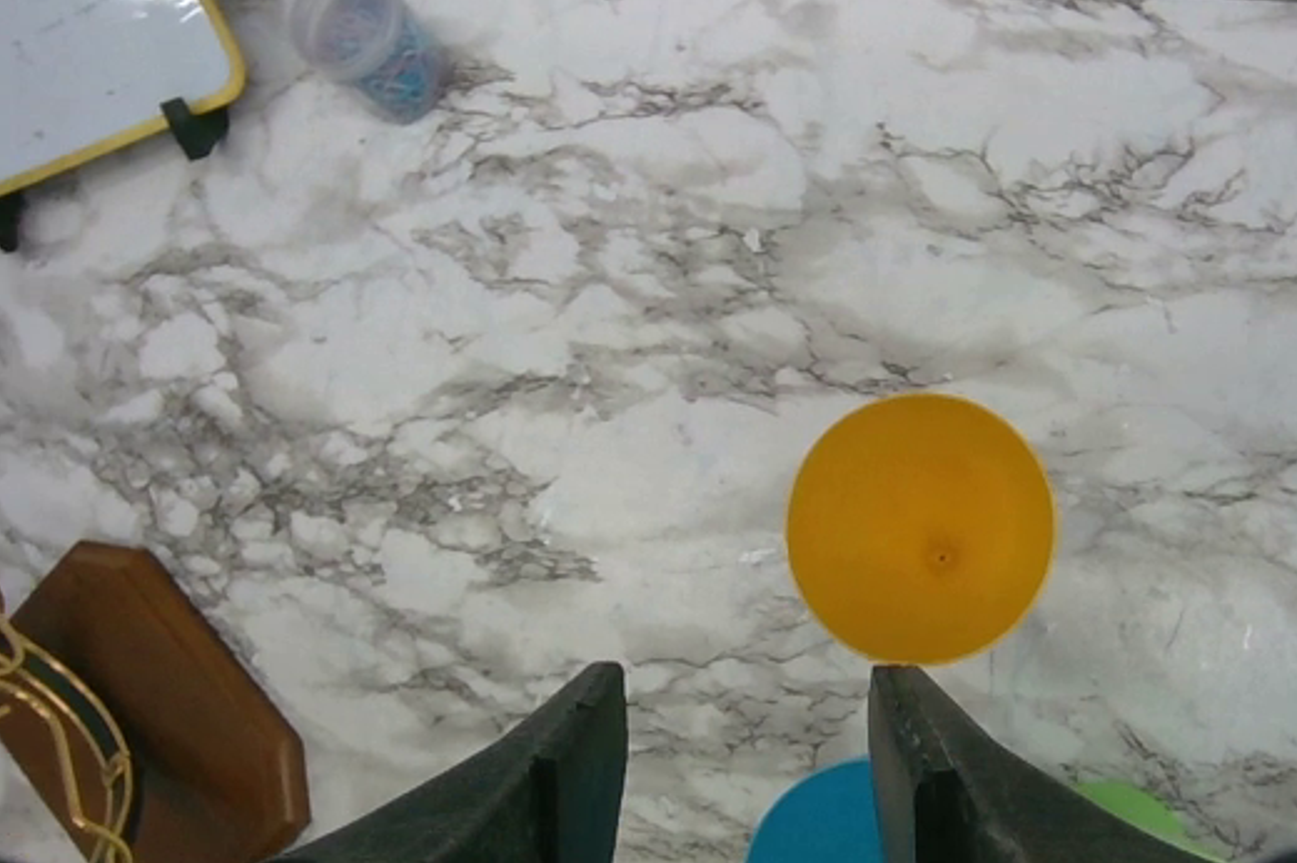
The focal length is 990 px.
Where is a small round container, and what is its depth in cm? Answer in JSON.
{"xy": [352, 28], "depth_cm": 49.6}
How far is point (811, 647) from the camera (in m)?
0.468
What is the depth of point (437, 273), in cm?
52.6
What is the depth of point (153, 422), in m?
0.557
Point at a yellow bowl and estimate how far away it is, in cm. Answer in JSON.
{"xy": [924, 522], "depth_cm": 30.1}
